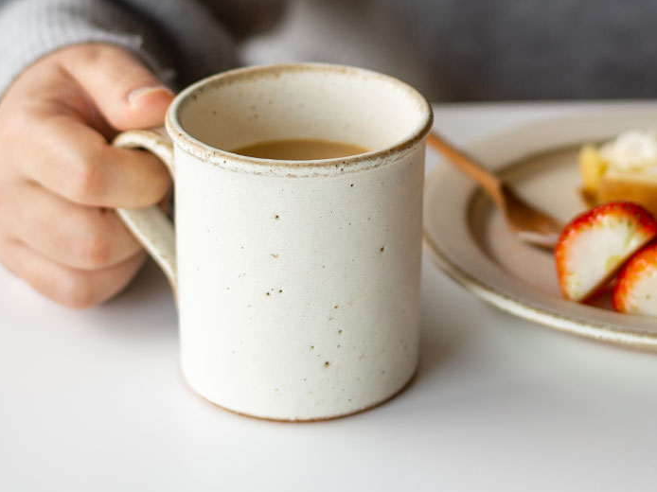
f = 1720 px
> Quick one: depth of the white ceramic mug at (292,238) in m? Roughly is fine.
0.51 m.
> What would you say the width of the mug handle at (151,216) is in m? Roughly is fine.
0.02 m.
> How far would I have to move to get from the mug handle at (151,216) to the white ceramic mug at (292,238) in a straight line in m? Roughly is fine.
0.08 m.
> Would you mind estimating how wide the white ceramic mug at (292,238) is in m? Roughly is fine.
0.08 m.
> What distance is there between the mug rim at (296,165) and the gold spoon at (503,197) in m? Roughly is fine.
0.15 m.
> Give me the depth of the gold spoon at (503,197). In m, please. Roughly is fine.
0.64 m.
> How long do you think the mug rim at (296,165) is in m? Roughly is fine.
0.08 m.
